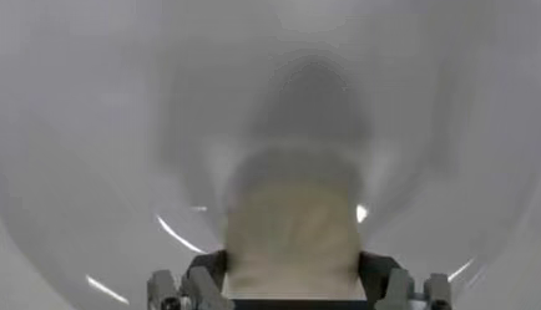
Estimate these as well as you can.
Query: how far the point at column 404, row 258 from the point at column 327, row 239
In cm, please.
Result: My estimate is 5.9 centimetres.
Query: What depth does the camera see the point at column 507, row 303 at? In cm, please.
Result: About 25.7 centimetres.
Query: Need depth of the point at column 33, row 196 from the camera. In cm, please.
Result: I'd estimate 22.8 centimetres.
Query: Looking at this photo, what's the depth of the point at column 468, row 281? In cm, please.
Result: 24.4 centimetres, roughly.
Query: Give the depth of the point at column 327, row 239 relative to the camera. In cm, please.
Result: Estimated at 22.4 centimetres.
Query: distance from camera to the point at column 308, row 294? In cm, please.
Result: Estimated at 21.4 centimetres.
